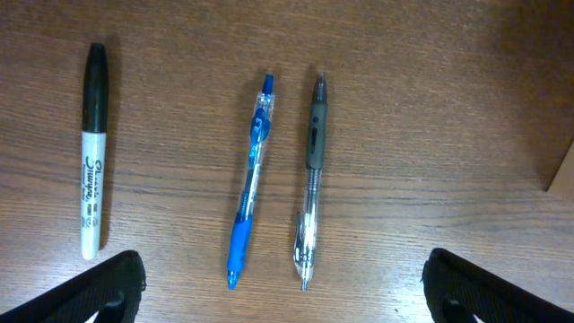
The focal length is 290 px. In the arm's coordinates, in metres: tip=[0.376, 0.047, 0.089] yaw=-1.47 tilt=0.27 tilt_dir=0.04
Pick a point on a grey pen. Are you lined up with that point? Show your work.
Grey pen: at (308, 216)
Going straight down, the gripper lands at: (283, 184)
Offset right in the image: about 0.016 m
Offset up in the image: about -0.020 m
Image right, in the arm's axes = (cos(yaw), sin(yaw)) = (cos(-1.47), sin(-1.47)) = (0.101, -0.995)
Image up, in the arm's axes = (-sin(yaw), cos(yaw)) = (0.995, 0.101)
Move = offset right * image right + offset up * image up = 0.016 * (0.101, -0.995) + (-0.020) * (0.995, 0.101) = (-0.018, -0.018) m
Target = tip + move = (0.376, 0.047) + (-0.018, -0.018) = (0.358, 0.029) m
Length of the move = sqrt((-0.018)^2 + (-0.018)^2) = 0.025 m
Lined up (within 0.02 m)? 0.025 >= 0.02, so no
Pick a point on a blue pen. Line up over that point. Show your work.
Blue pen: at (260, 129)
Going straight down, the gripper lands at: (283, 184)
Offset right in the image: about -0.014 m
Offset up in the image: about 0.038 m
Image right, in the arm's axes = (cos(yaw), sin(yaw)) = (cos(-1.47), sin(-1.47)) = (0.101, -0.995)
Image up, in the arm's axes = (-sin(yaw), cos(yaw)) = (0.995, 0.101)
Move = offset right * image right + offset up * image up = -0.014 * (0.101, -0.995) + 0.038 * (0.995, 0.101) = (0.036, 0.018) m
Target = tip + move = (0.376, 0.047) + (0.036, 0.018) = (0.412, 0.065) m
Length of the move = sqrt(0.036^2 + 0.018^2) = 0.040 m
Lined up before the move (within 0.02 m)? 0.040 >= 0.02, so no
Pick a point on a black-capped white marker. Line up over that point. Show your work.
Black-capped white marker: at (94, 107)
Going straight down, the gripper lands at: (283, 184)
Offset right in the image: about -0.109 m
Offset up in the image: about 0.050 m
Image right, in the arm's axes = (cos(yaw), sin(yaw)) = (cos(-1.47), sin(-1.47)) = (0.101, -0.995)
Image up, in the arm's axes = (-sin(yaw), cos(yaw)) = (0.995, 0.101)
Move = offset right * image right + offset up * image up = -0.109 * (0.101, -0.995) + 0.050 * (0.995, 0.101) = (0.039, 0.114) m
Target = tip + move = (0.376, 0.047) + (0.039, 0.114) = (0.415, 0.161) m
Length of the move = sqrt(0.039^2 + 0.114^2) = 0.120 m
Lined up before the move (within 0.02 m)? 0.120 >= 0.02, so no
